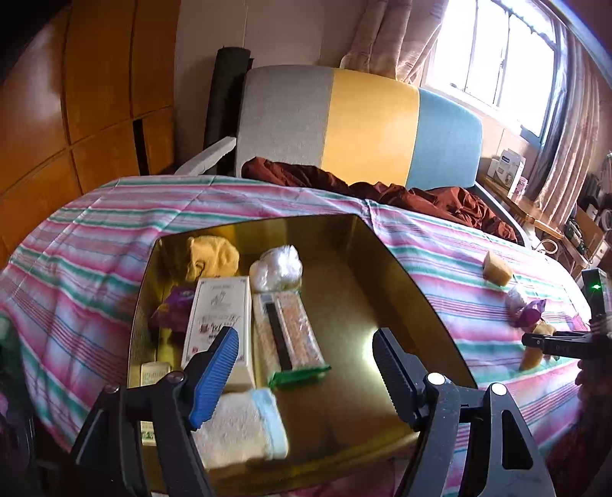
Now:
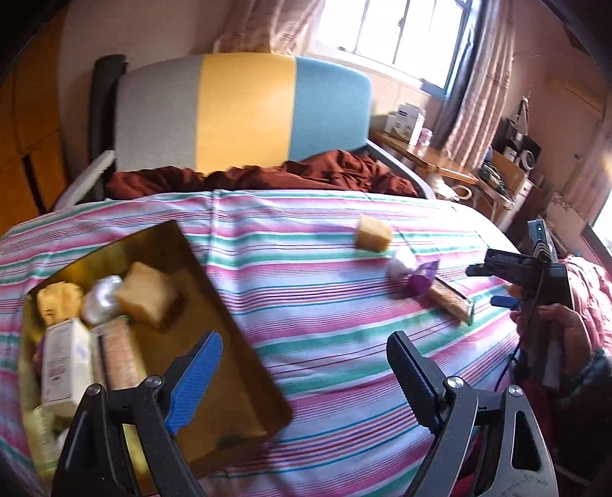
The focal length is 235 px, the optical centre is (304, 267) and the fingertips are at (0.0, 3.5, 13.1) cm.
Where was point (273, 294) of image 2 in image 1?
[434, 301]
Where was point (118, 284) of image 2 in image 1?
[296, 257]
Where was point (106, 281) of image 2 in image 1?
[284, 252]
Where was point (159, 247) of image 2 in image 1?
[332, 235]
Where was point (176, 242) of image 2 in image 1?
[350, 235]
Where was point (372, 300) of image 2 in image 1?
[498, 323]
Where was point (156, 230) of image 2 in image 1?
[330, 219]
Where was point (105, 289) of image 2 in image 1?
[285, 259]
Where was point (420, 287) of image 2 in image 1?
[530, 320]
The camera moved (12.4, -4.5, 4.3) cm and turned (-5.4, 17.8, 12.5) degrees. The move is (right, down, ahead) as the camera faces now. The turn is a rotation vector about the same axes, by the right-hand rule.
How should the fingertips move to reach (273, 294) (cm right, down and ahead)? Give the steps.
Match in image 1: (434, 301)
Lens distortion: too large to triangulate
Estimated depth ≈ 28.4 cm
Right of the camera = (x − centre x) × depth ÷ focal length = (273 − 304) × 28.4 ÷ 235 = -3.7 cm
Down from the camera = (y − centre y) × depth ÷ focal length = (294 − 267) × 28.4 ÷ 235 = 3.3 cm
Offset = (right, down, depth) − fingertips = (-3.7, 3.3, 28.4) − (0.0, 3.5, 13.1) = (-3.7, -0.2, 15.3) cm
Is that point where the fingertips would close? no
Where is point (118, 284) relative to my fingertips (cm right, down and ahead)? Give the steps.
Match in image 1: (296, 257)
Lens distortion: too large to triangulate
Estimated depth ≈ 21.9 cm
Right of the camera ≈ -22.5 cm
Down from the camera ≈ 2.1 cm
Offset = (right, down, depth) − fingertips = (-22.5, 2.1, 21.9) − (0.0, 3.5, 13.1) = (-22.5, -1.4, 8.8) cm
Is that point where the fingertips would close? no
